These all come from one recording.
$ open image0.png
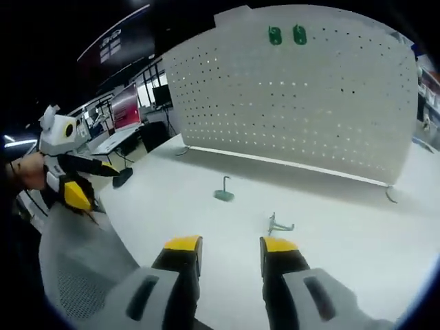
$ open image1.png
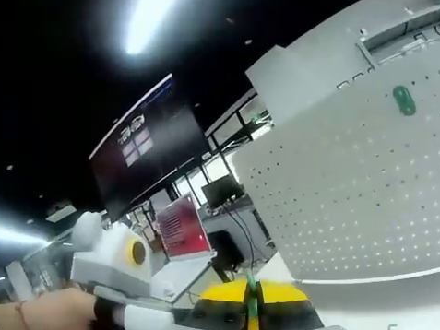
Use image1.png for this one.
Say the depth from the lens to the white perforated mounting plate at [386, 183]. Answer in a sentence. The camera is separated from the white perforated mounting plate at [386, 183] by 8.5 inches.
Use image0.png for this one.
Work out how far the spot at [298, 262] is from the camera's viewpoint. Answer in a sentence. Seen from the camera, the spot at [298, 262] lies at a depth of 2.4 inches.
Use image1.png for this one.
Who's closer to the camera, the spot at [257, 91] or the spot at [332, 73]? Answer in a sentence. Measured from the camera, the closer of the spot at [257, 91] and the spot at [332, 73] is the spot at [332, 73].
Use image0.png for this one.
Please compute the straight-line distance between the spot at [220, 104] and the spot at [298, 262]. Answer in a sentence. The straight-line distance between the spot at [220, 104] and the spot at [298, 262] is 15.0 inches.
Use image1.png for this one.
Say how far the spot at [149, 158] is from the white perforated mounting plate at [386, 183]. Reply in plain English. Straight-line distance, the spot at [149, 158] to the white perforated mounting plate at [386, 183]: 28.0 inches.
